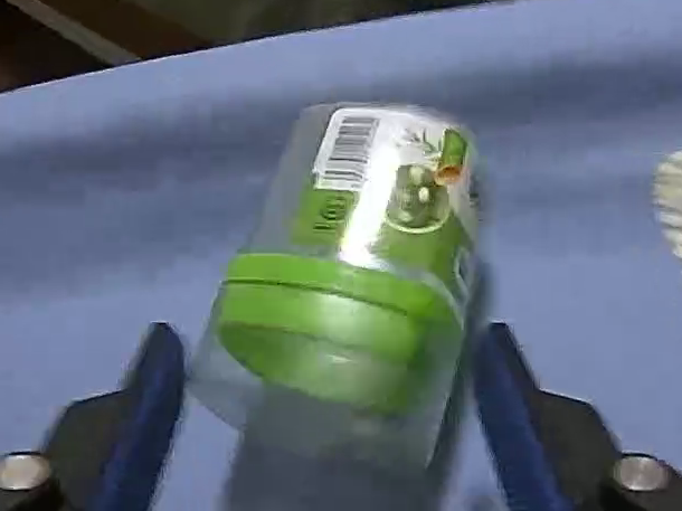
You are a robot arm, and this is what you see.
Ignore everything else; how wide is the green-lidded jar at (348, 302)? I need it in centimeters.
4.3
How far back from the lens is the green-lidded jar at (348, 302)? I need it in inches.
4.5
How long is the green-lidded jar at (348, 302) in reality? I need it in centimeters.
7.0
